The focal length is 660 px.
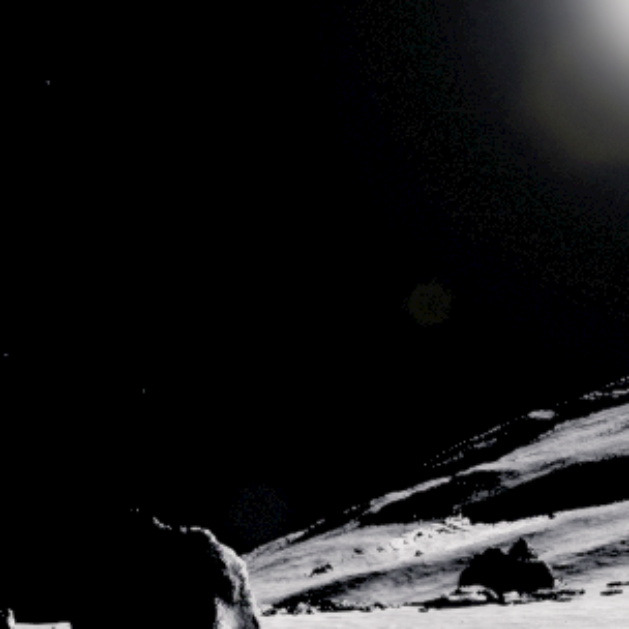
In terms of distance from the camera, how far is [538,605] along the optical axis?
50.6 ft

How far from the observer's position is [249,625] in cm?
1185

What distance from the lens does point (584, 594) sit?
61.3 ft

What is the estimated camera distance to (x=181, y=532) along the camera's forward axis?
12.1 m

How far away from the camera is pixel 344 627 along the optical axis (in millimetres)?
13346

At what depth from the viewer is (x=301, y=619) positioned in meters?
17.1

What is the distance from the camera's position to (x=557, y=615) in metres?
12.3
